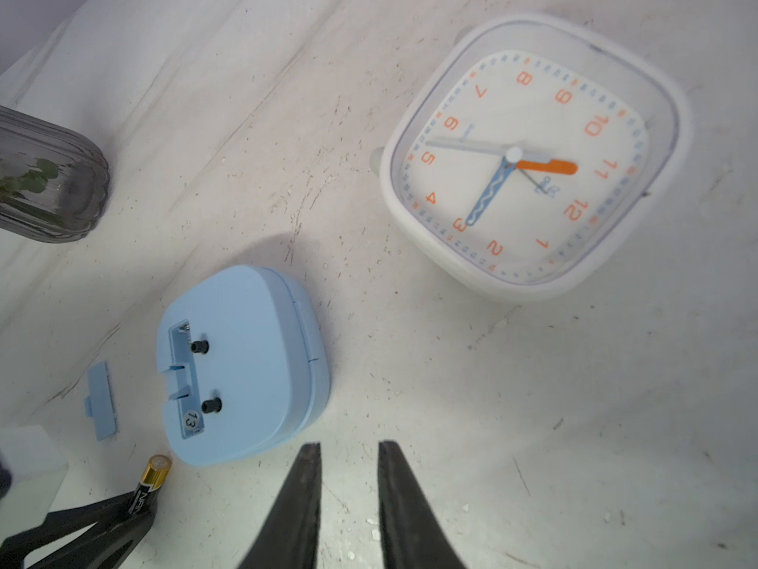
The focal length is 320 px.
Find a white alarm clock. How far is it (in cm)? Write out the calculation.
Position in the image: (536, 151)
Edge pixels: (432, 75), (630, 231)
Span in pixels = √((630 - 432)² + (231 - 75)²) = 252 px
True span ≈ 8.8 cm
Distance = focal length · true span / span in pixels = 320 · 8.8 / 252 = 11.2 cm
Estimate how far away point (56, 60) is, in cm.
41.3
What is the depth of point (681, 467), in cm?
11.7
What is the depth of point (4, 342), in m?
0.35
